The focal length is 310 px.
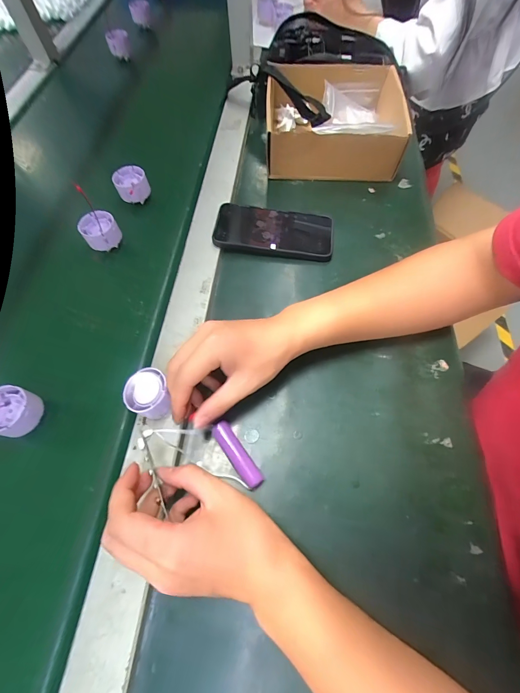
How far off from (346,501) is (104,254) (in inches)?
16.62

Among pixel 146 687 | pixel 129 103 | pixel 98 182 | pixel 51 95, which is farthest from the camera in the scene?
pixel 98 182

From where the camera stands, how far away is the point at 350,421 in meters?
0.325

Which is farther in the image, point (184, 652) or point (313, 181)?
point (313, 181)

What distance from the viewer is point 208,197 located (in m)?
0.457

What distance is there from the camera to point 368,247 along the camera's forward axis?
0.430 m

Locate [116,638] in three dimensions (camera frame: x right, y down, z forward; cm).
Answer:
(-11.3, 23.1, 24.3)

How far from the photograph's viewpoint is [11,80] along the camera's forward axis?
2.041 feet

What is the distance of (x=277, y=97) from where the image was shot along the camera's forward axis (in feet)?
1.718

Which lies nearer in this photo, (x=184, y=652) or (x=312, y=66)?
(x=184, y=652)

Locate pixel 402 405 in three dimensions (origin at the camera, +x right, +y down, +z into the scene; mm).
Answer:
(153, 63, 330)

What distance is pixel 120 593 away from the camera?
0.255m

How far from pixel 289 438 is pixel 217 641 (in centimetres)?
16.8

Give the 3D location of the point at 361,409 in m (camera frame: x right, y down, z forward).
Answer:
(0.109, 0.068, 0.330)

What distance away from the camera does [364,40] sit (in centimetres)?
54.4

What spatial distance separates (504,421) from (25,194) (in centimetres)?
106.5

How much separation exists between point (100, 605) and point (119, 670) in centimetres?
4.6

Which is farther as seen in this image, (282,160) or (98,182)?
(98,182)

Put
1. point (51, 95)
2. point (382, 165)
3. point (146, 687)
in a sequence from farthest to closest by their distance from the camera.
point (51, 95) → point (382, 165) → point (146, 687)

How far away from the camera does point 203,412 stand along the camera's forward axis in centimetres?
28.8

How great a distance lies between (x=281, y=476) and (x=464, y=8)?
2.583 feet

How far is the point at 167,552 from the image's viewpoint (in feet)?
0.651

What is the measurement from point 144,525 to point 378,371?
270 mm
